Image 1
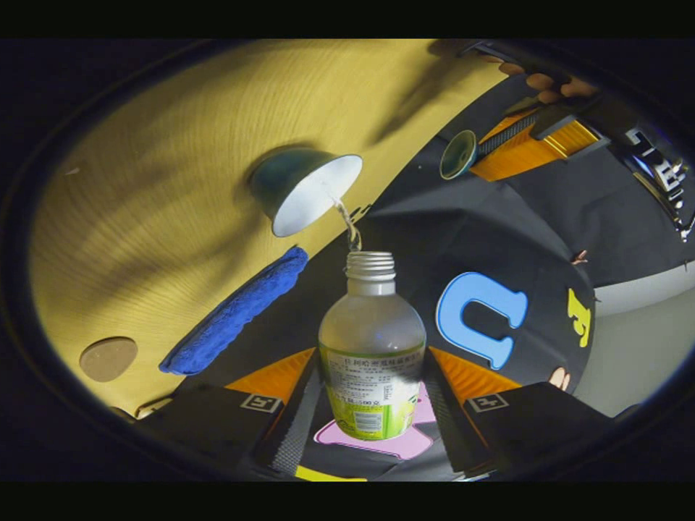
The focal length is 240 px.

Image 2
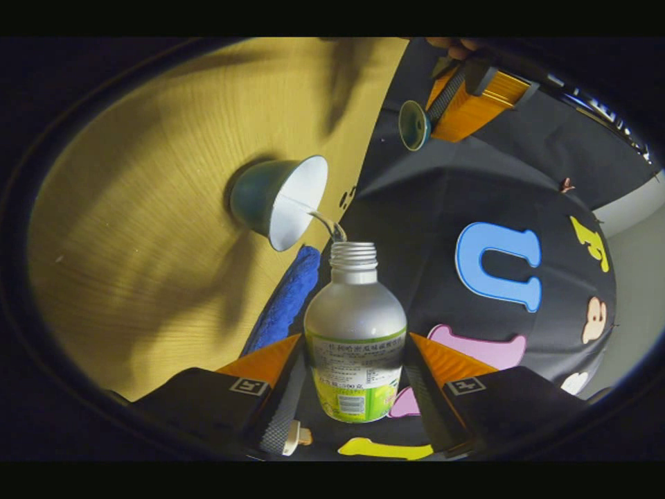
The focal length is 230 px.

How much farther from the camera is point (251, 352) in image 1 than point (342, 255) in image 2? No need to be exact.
28 centimetres

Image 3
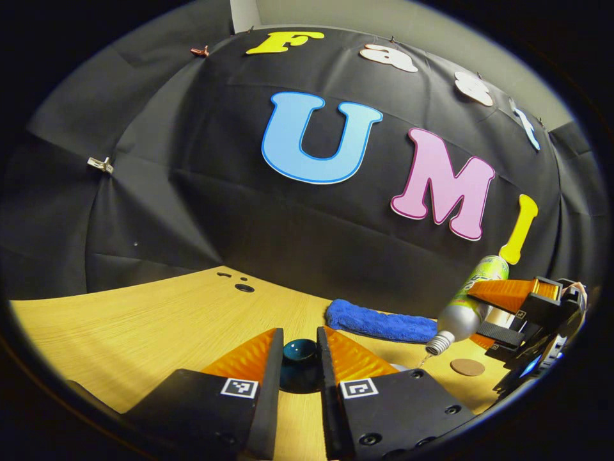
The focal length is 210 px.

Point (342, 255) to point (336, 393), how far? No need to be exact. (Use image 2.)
10 centimetres

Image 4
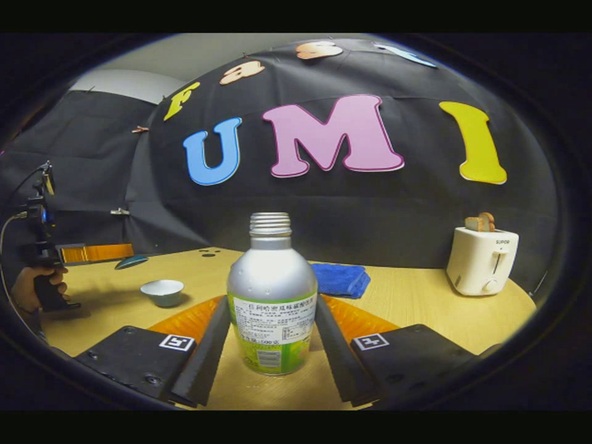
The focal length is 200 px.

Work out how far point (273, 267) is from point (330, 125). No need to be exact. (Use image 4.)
47 centimetres

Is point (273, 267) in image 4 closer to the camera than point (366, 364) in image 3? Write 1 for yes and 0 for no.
0

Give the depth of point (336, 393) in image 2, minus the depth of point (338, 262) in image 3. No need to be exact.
-47 centimetres

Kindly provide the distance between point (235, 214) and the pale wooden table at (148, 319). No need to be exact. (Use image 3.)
44 centimetres

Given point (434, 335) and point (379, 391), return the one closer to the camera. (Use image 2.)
point (379, 391)

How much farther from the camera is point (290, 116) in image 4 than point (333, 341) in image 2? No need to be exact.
39 centimetres

